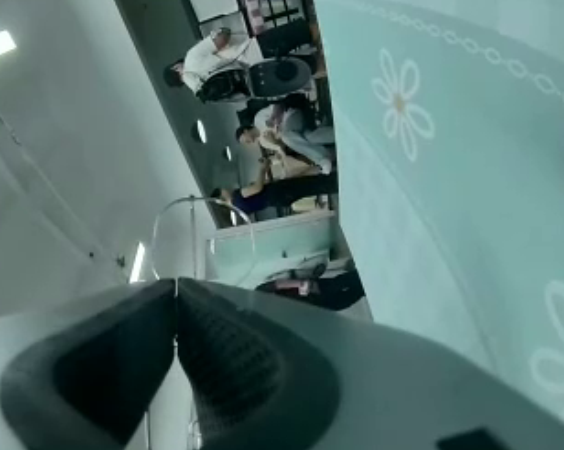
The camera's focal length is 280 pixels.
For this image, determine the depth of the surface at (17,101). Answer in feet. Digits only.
6.5
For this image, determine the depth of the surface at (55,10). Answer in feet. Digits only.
5.9
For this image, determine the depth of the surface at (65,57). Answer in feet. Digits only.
7.4
